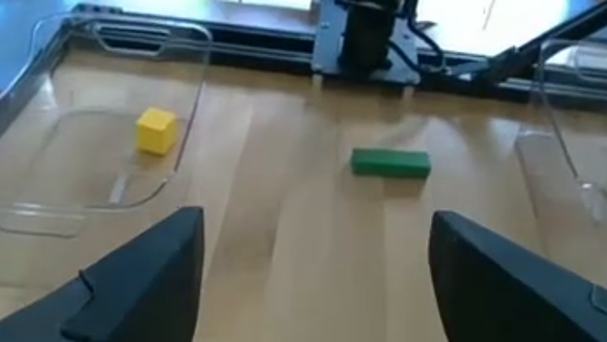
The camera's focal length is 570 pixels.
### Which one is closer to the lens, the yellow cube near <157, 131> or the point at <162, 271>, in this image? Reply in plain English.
Checking the yellow cube near <157, 131> against the point at <162, 271>, the one with less depth is the point at <162, 271>.

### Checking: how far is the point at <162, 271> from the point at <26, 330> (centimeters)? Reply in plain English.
The estimated distance from the point at <26, 330> to the point at <162, 271> is 2.0 centimeters.

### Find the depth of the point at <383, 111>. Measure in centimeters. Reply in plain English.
Along the camera's viewing axis, the point at <383, 111> is 65.3 centimeters out.

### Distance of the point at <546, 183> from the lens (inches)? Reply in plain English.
Seen from the camera, the point at <546, 183> lies at a depth of 23.2 inches.

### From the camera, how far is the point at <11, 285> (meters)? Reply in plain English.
The distance between the lens and the point at <11, 285> is 0.428 meters.

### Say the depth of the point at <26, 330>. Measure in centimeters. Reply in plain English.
In camera coordinates, the point at <26, 330> has a depth of 6.0 centimeters.

